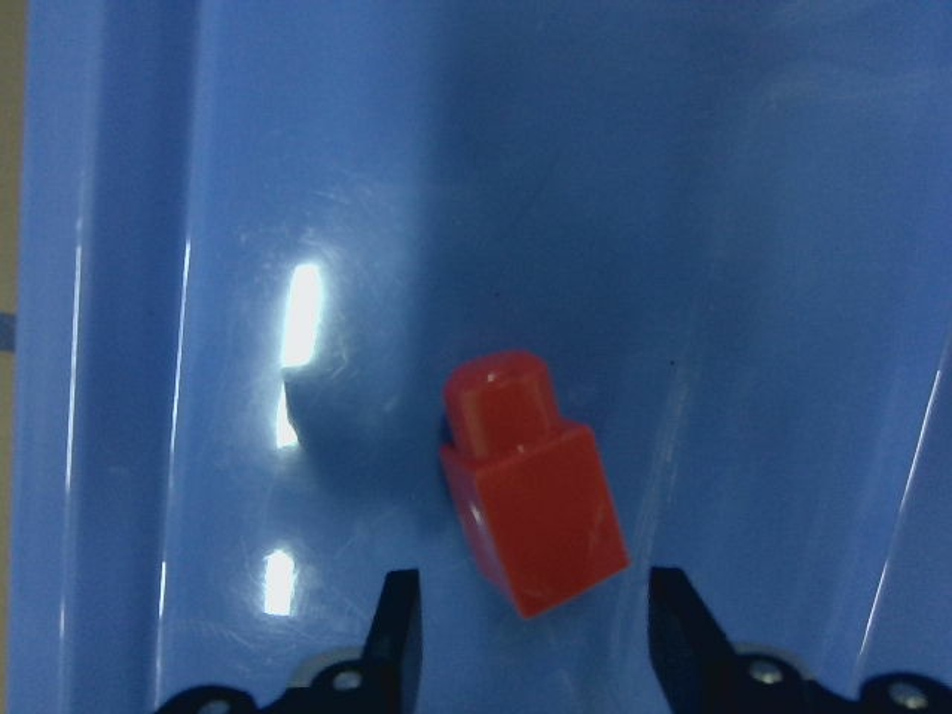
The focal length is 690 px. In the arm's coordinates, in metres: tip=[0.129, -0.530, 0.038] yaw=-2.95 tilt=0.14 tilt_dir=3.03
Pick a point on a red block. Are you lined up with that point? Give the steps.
Red block: at (521, 464)
Going straight down, the gripper lands at: (526, 589)
Gap right in the image ~ -0.001 m
Gap up in the image ~ 0.032 m
Image right, in the arm's axes = (cos(yaw), sin(yaw)) = (cos(-2.95), sin(-2.95)) = (-0.982, -0.190)
Image up, in the arm's axes = (-sin(yaw), cos(yaw)) = (0.190, -0.982)
Move = gap right * image right + gap up * image up = -0.001 * (-0.982, -0.190) + 0.032 * (0.190, -0.982) = (0.007, -0.031) m
Target = tip + move = (0.129, -0.530) + (0.007, -0.031) = (0.136, -0.561) m
Length of the move = sqrt(0.007**2 + (-0.031)**2) = 0.032 m
Lined up (within 0.02 m)? 0.032 >= 0.02, so no
